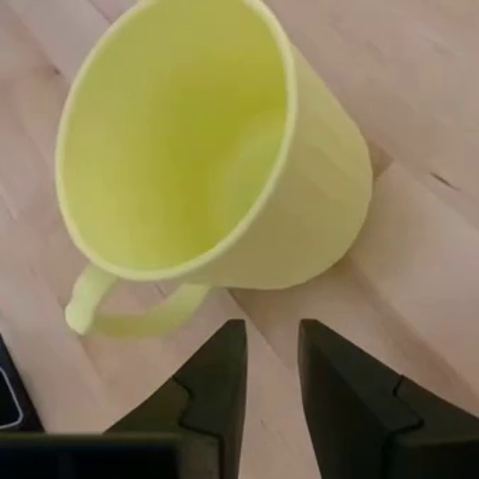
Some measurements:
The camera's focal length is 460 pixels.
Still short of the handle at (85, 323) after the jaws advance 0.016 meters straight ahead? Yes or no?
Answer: Yes.
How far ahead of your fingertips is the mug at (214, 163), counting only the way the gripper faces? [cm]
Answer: 9.9 centimeters.
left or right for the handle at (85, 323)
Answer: Left.
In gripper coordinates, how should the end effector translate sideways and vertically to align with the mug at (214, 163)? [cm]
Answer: Left by 1.9 centimeters, up by 2.5 centimeters.
